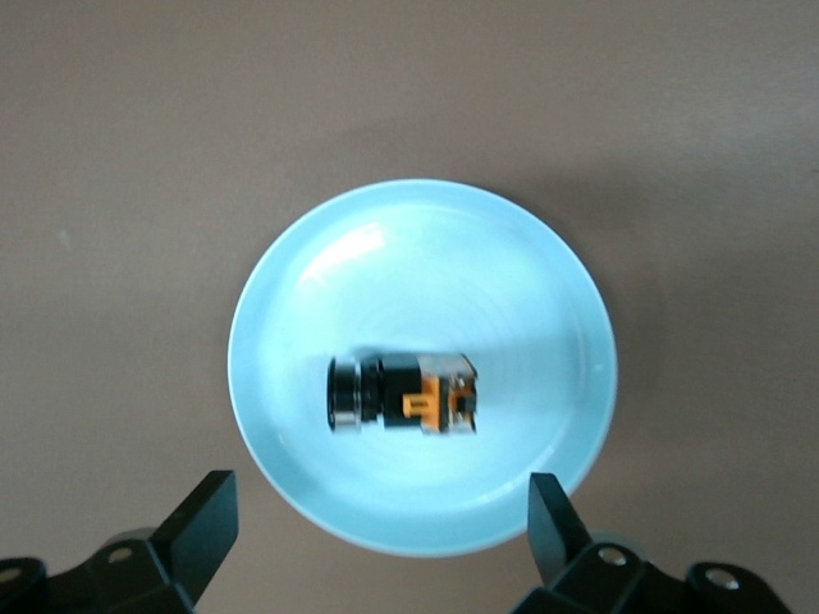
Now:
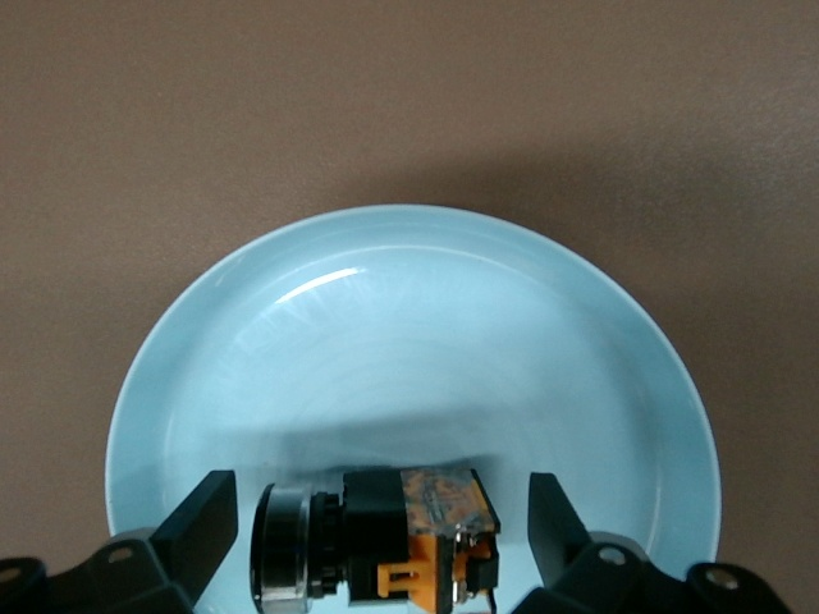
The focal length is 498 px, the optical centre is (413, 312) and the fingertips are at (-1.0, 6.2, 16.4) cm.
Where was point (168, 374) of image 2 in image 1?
[265, 296]
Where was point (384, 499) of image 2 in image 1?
[406, 363]
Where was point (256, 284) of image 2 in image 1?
[323, 235]
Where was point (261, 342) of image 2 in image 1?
[326, 272]
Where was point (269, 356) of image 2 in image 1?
[331, 281]
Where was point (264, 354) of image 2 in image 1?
[328, 280]
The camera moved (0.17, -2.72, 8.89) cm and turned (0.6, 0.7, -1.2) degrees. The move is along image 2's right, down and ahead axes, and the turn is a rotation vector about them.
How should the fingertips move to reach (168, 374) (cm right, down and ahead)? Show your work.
In image 1: (265, 296)
Lens distortion: small
Corrected for the turn = (265, 296) rotated by (-0.6, -0.7, 1.2) degrees = (259, 298)
Disparity in x = 259 − 168 = 91 px
Pixels from centre = 259 − 413 = -154 px
Depth = (focal length × move right − pixels from centre × move ahead) ÷ disparity = (498 × 0.17 − (-154) × 8.89) ÷ 91 = (84.66 − (-1369.06)) ÷ 91 = 1453.72 ÷ 91 = 16.0 cm
Right of the camera = (x − centre x) × depth ÷ focal length = (168 − 413) × 16.0 ÷ 498 = -7.9 cm
Down from the camera = (y − centre y) × depth ÷ focal length = (374 − 312) × 16.0 ÷ 498 = 2.0 cm
From the fingertips = (right, down, depth) − fingertips = (-7.9, 2.0, 16.0) − (-1.0, 6.2, 16.4) = (-6.9, -4.2, -0.4) cm
Between the fingers? no
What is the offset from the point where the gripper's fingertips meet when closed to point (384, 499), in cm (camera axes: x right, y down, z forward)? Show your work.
In image 1: (406, 363)
Lens distortion: small
Corrected for the turn = (406, 363) rotated by (-0.6, -0.7, 1.2) degrees = (399, 368)
Disparity in y = 368 − 499 = -131 px
Pixels from centre = 368 − 312 = 56 px
Depth = (focal length × move down − pixels from centre × move ahead) ÷ disparity = (498 × (-2.72) − 56 × 8.89) ÷ (-131) = (-1354.56 − 497.84) ÷ (-131) = -1852.4 ÷ (-131) = 14.1 cm
Right of the camera = (x − centre x) × depth ÷ focal length = (384 − 413) × 14.1 ÷ 498 = -0.8 cm
Down from the camera = (y − centre y) × depth ÷ focal length = (499 − 312) × 14.1 ÷ 498 = 5.3 cm
From the fingertips = (right, down, depth) − fingertips = (-0.8, 5.3, 14.1) − (-1.0, 6.2, 16.4) = (0.2, -0.9, -2.3) cm
Between the fingers? maybe
